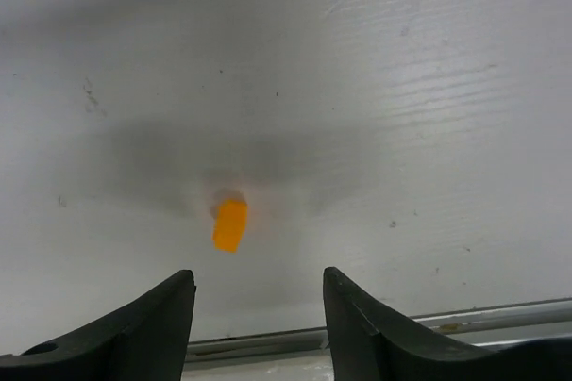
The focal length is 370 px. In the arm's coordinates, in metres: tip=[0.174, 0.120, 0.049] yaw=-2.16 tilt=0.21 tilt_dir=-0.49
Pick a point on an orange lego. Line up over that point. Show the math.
Orange lego: pixel (230, 222)
Going straight down, the gripper lands at: (261, 227)
Error right in the picture ≈ -0.012 m
Error up in the picture ≈ 0.013 m
Picture right, in the arm's axes = (cos(yaw), sin(yaw)) = (cos(-2.16), sin(-2.16)) = (-0.556, -0.831)
Picture up, in the arm's axes = (-sin(yaw), cos(yaw)) = (0.831, -0.556)
Move = error right × picture right + error up × picture up = -0.012 × (-0.556, -0.831) + 0.013 × (0.831, -0.556) = (0.017, 0.003) m
New position = tip + move = (0.174, 0.120) + (0.017, 0.003) = (0.191, 0.123) m
Length of the move = √(0.017² + 0.003²) = 0.017 m
Lined up to begin with (within 0.02 m)? 0.017 < 0.02, so yes
